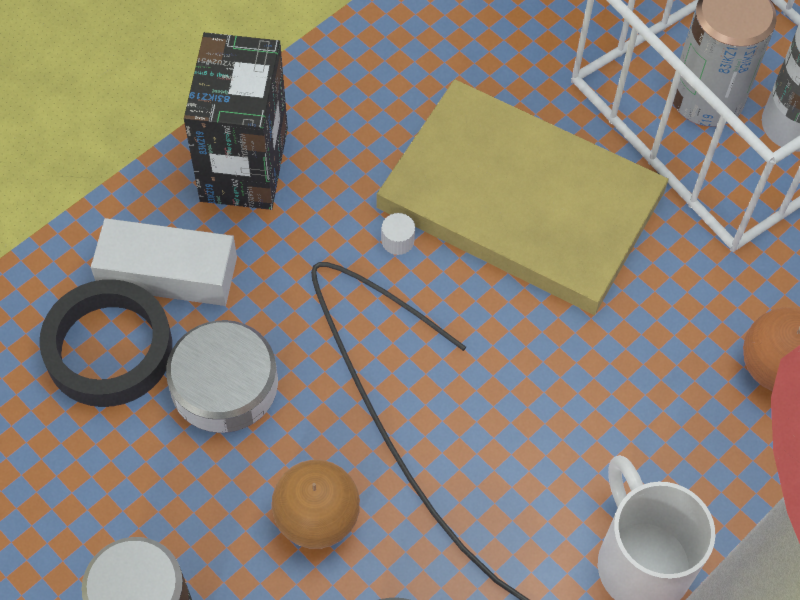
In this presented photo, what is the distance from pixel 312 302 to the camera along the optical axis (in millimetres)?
1195

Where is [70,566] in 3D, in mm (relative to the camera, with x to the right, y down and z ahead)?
(-246, 199, 1087)

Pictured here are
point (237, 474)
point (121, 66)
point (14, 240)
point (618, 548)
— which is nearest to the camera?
point (618, 548)

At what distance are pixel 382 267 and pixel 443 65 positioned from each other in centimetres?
21.6

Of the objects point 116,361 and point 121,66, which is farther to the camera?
point 121,66

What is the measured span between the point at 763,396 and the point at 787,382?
69.3 centimetres

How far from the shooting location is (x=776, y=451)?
0.51 m

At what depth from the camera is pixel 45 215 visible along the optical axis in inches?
81.97

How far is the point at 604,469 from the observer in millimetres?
1131

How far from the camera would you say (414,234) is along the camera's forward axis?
3.966ft

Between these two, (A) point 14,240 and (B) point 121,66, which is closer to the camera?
(A) point 14,240

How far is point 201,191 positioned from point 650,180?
0.38 m

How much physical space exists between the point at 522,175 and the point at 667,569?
1.149 feet

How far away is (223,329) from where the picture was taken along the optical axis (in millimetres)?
1143

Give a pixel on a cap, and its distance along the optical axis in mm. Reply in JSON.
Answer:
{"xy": [398, 233], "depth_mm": 1202}

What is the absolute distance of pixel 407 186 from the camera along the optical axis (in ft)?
4.01

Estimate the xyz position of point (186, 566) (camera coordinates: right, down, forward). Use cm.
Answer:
(-16.0, 19.9, 108.8)

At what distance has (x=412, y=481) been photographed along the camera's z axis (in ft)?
3.67
